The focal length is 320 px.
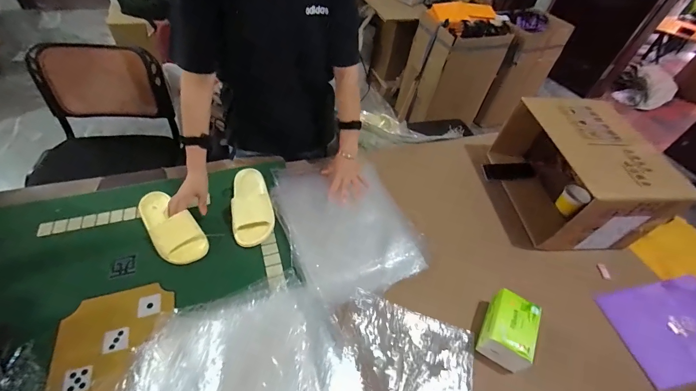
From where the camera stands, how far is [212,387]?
0.559m

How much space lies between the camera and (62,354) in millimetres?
594

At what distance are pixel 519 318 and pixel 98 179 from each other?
3.634 ft

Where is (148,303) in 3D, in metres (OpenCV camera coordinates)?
(-0.424, 0.229, 0.674)

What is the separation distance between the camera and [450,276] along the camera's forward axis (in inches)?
39.14

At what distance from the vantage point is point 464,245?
0.987 metres

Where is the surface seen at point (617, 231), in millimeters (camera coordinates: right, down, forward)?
(668, 88, 784)

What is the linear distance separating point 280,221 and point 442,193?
565mm

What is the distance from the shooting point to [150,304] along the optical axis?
673 millimetres

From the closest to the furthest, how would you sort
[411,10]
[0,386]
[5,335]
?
[0,386] → [5,335] → [411,10]

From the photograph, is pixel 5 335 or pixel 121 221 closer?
pixel 5 335

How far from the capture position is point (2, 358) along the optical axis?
1.832ft

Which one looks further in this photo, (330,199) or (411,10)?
(411,10)

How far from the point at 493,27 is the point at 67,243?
1.884 meters

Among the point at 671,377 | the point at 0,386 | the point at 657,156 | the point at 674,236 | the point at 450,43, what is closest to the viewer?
the point at 0,386

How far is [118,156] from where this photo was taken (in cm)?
122.9

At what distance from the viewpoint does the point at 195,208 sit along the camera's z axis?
785 mm

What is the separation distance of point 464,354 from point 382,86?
179.0 centimetres

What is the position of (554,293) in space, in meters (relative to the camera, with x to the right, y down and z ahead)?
(0.484, 0.231, 0.743)

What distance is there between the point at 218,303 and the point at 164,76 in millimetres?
934

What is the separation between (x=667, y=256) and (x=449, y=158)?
80.2cm

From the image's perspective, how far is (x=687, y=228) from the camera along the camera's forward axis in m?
1.050

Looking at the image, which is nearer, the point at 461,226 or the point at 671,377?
the point at 671,377
